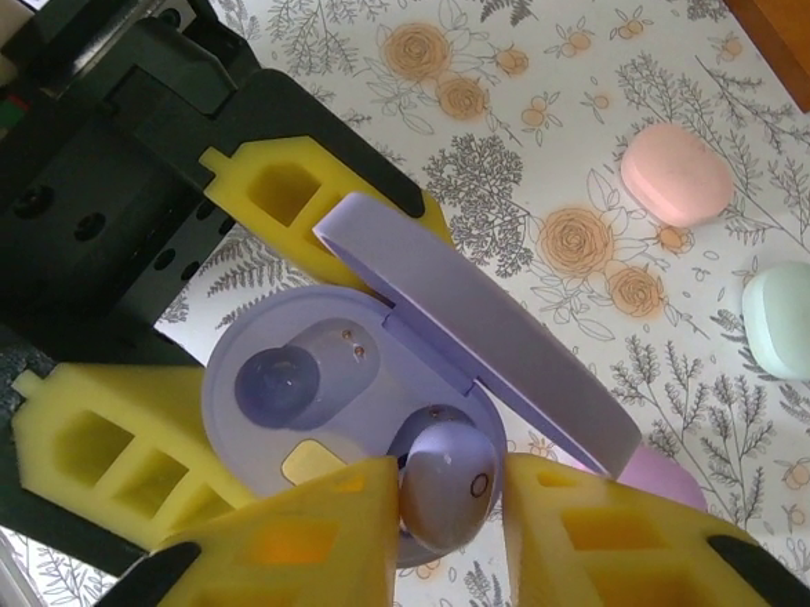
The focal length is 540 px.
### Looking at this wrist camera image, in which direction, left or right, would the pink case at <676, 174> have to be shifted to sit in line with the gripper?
Left

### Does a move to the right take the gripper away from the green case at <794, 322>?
No

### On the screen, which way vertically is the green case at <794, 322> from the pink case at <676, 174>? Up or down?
Down

